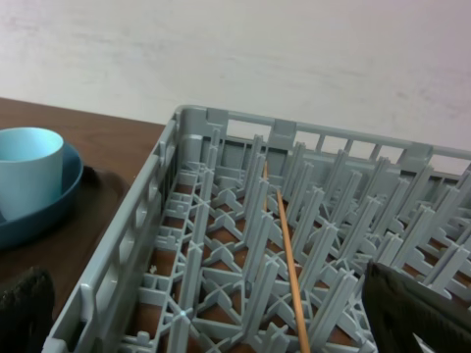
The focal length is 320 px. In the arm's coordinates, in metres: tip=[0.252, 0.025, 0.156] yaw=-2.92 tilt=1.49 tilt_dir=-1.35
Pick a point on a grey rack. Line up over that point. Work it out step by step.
Grey rack: pixel (423, 220)
Going straight down, the gripper lands: below the picture
Gap right in the picture ≈ 0.230 m
Gap up in the picture ≈ 0.189 m
Picture right, in the arm's axes = (cos(yaw), sin(yaw)) = (cos(-2.92), sin(-2.92)) = (-0.976, -0.220)
Picture up, in the arm's axes = (-sin(yaw), cos(yaw)) = (0.220, -0.976)
Move = gap right × picture right + gap up × picture up = 0.230 × (-0.976, -0.220) + 0.189 × (0.220, -0.976) = (-0.183, -0.235) m
Goal = tip + move = (0.252, 0.025) + (-0.183, -0.235) = (0.069, -0.210) m
Length of the move = √((-0.183)² + (-0.235)²) = 0.298 m
Lined up before the move (within 0.02 m)? 0.298 ≥ 0.02, so no
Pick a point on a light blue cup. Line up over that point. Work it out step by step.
Light blue cup: pixel (20, 151)
Going straight down, the gripper lands: below the picture
Gap right in the picture ≈ -0.186 m
Gap up in the picture ≈ 0.238 m
Picture right, in the arm's axes = (cos(yaw), sin(yaw)) = (cos(-2.92), sin(-2.92)) = (-0.976, -0.220)
Picture up, in the arm's axes = (-sin(yaw), cos(yaw)) = (0.220, -0.976)
Move = gap right × picture right + gap up × picture up = -0.186 × (-0.976, -0.220) + 0.238 × (0.220, -0.976) = (0.234, -0.191) m
Goal = tip + move = (0.252, 0.025) + (0.234, -0.191) = (0.486, -0.166) m
Length of the move = √(0.234² + (-0.191)²) = 0.302 m
Lined up before the move (within 0.02 m)? 0.302 ≥ 0.02, so no
